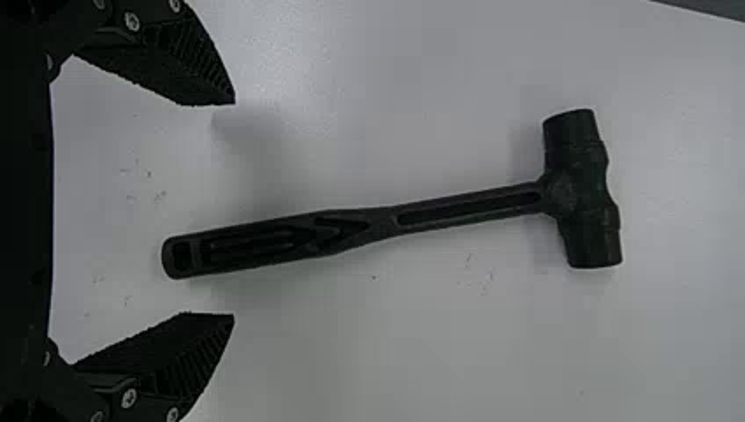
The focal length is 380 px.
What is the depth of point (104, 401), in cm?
9.6
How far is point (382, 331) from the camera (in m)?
0.183
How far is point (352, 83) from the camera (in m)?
0.191
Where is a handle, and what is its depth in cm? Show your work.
Pixel: (313, 234)
Edge pixels: (162, 260), (544, 198)
Size in the image = √((544 - 162)² + (260 - 198)²) = 387 px
Physical size ≈ 17.5 cm
Depth = focal length × physical size / size in the image = 380 × 17.5 / 387 = 17.2 cm
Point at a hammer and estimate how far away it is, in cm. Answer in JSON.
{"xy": [568, 196], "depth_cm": 16.7}
